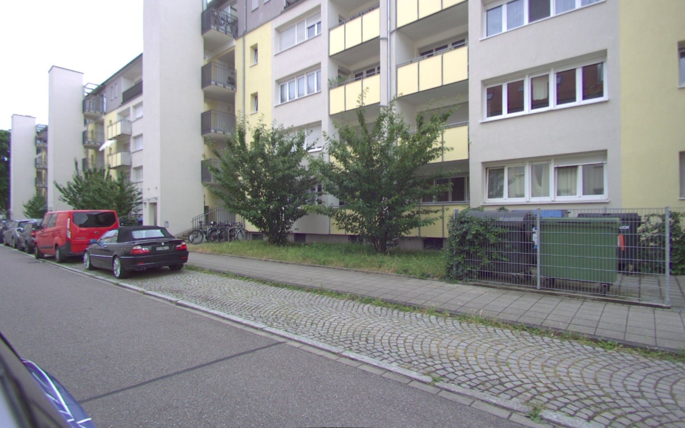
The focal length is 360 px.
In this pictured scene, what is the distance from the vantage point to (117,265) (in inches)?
378

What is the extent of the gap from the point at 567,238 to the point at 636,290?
1.43m

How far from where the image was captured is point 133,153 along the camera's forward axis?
3225 centimetres

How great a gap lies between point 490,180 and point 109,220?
14.9 m

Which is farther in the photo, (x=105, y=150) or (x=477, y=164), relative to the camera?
(x=105, y=150)

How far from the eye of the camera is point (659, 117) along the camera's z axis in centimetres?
923

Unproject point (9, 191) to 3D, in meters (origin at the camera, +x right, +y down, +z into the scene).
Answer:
(-54.56, -3.44, 59.23)

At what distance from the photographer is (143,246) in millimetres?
9392

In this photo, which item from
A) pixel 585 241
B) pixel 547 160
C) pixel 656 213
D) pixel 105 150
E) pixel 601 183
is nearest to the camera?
pixel 585 241

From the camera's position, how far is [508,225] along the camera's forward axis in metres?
6.95

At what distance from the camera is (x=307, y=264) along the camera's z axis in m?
10.6

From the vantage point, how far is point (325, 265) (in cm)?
1019

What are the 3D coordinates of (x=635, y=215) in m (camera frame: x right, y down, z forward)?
(6.46, 0.06, 7.70)

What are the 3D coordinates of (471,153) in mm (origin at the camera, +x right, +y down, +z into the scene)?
(4676, -1997, 12367)

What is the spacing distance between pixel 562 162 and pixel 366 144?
20.1 ft

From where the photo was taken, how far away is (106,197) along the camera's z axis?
26953mm

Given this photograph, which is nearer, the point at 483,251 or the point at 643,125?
the point at 483,251

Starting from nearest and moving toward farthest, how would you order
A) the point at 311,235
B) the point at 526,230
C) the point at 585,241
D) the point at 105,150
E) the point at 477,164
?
the point at 585,241 < the point at 526,230 < the point at 477,164 < the point at 311,235 < the point at 105,150

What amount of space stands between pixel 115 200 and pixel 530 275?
94.6 ft

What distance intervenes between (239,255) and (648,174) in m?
12.4

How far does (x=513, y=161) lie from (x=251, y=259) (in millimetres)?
9354

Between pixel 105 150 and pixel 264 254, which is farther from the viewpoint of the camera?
pixel 105 150

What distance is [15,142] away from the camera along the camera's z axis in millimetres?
51189
